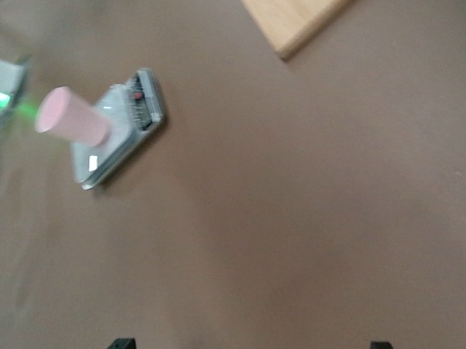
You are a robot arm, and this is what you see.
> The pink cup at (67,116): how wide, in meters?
Approximately 0.070 meters.
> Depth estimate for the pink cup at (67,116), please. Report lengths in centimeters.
Approximately 59.7 centimeters.
